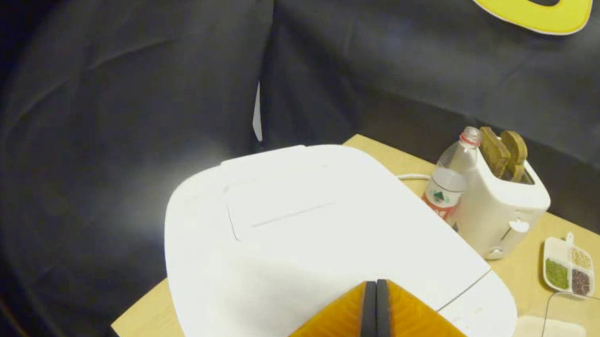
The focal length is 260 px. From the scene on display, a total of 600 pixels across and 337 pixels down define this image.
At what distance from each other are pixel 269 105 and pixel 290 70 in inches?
7.34

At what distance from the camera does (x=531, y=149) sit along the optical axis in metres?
0.421

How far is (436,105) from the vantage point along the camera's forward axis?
54.3 cm

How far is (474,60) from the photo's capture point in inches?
16.56

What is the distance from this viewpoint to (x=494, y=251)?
358 millimetres

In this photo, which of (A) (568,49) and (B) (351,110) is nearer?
(A) (568,49)

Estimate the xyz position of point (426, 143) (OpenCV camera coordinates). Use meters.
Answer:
(0.339, -0.082, 0.621)

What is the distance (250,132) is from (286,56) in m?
0.314

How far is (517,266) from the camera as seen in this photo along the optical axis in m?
0.342

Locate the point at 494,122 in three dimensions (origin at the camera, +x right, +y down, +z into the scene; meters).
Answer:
(0.450, -0.133, 0.460)

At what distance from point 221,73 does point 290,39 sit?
24.2 centimetres

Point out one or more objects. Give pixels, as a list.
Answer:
- white rice cooker [311,235]

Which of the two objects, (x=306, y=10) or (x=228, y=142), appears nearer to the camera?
(x=306, y=10)

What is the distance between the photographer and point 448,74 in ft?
1.573

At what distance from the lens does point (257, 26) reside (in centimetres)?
64.8

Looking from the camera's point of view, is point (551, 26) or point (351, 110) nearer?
point (551, 26)

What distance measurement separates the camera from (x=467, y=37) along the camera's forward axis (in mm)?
401

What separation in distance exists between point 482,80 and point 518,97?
0.100m
